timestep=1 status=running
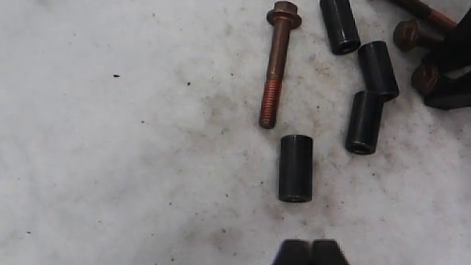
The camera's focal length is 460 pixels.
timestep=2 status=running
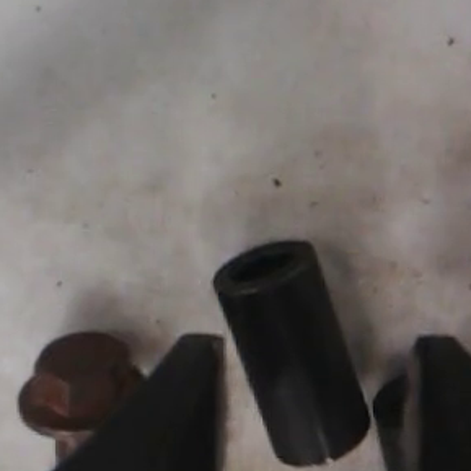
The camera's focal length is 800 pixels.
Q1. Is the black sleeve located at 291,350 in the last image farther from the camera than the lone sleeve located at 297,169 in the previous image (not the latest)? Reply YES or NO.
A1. NO

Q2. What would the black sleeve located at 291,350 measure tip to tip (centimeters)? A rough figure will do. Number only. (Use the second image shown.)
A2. 4

